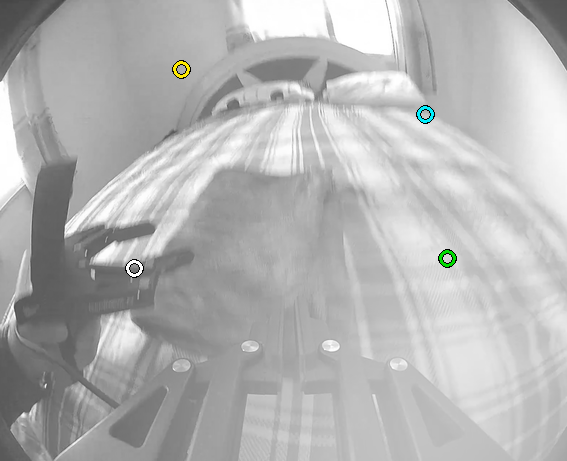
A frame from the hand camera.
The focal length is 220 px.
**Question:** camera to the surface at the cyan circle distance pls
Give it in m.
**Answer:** The camera is 0.869 m from the surface at the cyan circle.

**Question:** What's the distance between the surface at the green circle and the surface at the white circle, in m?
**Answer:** roughly 0.288 m

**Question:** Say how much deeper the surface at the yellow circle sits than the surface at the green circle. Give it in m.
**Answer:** Roughly 1.156 m farther from the camera.

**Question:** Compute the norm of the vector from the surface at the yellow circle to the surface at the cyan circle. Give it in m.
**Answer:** I'd say 1.816 m.

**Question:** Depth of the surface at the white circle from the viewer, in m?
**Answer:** Roughly 0.130 m.

